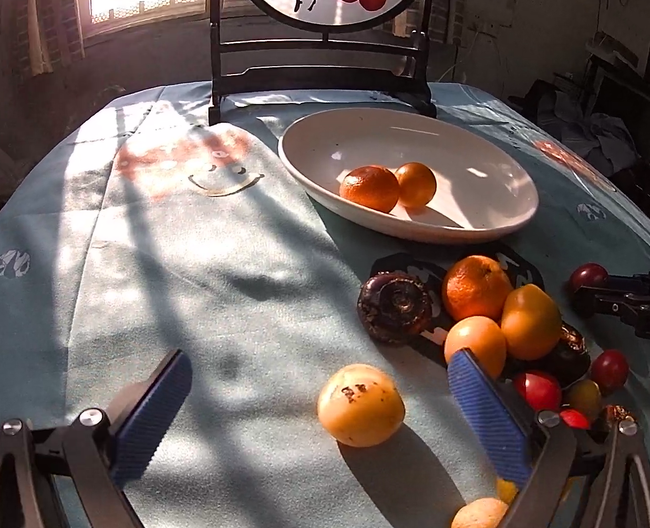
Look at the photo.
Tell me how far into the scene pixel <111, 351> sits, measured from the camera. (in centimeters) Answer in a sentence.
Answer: From the viewpoint of this photo, pixel <111, 351> is 15.2 centimeters away.
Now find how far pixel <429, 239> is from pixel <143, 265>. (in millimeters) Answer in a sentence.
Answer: Going straight from pixel <143, 265> to pixel <429, 239> covers 197 millimeters.
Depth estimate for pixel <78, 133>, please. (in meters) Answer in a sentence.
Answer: From the lens, pixel <78, 133> is about 0.363 meters away.
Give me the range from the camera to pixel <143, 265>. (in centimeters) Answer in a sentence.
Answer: In this image, the depth of pixel <143, 265> is roughly 19.9 centimeters.
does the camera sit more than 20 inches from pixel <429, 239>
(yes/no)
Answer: no
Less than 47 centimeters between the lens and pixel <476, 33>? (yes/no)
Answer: no
